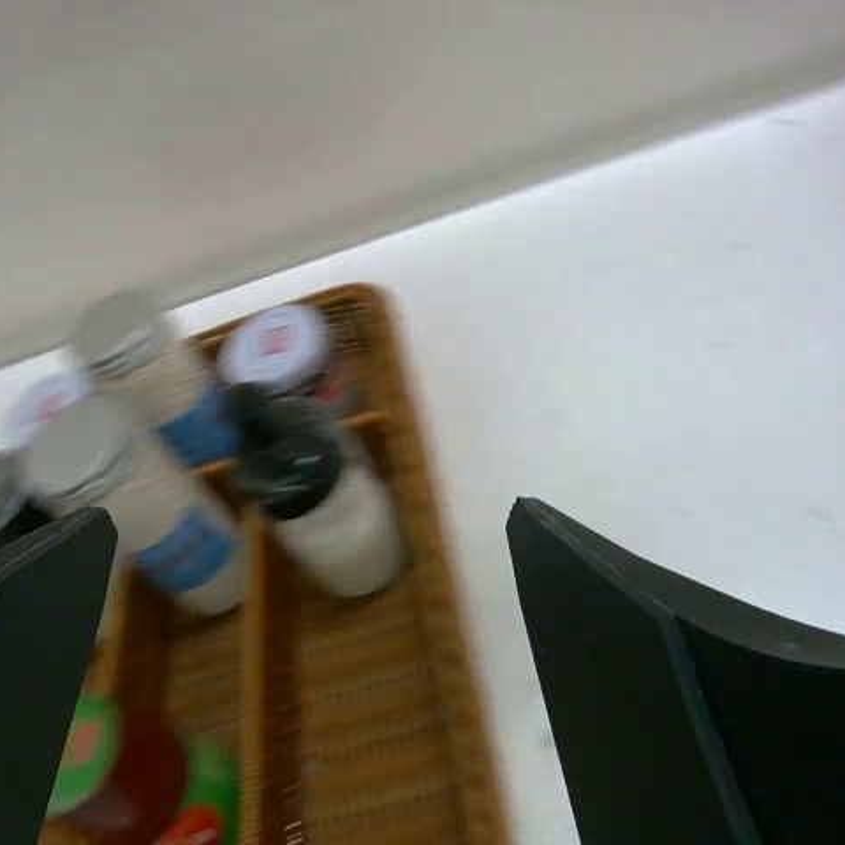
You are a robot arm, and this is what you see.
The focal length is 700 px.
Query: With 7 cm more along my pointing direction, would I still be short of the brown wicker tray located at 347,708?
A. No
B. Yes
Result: A. No
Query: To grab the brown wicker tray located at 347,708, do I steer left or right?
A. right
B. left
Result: A. right
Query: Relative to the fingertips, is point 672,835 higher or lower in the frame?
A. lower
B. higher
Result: A. lower
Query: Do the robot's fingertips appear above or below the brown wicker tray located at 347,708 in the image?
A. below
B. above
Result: B. above
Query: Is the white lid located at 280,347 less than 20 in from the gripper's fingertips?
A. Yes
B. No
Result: A. Yes
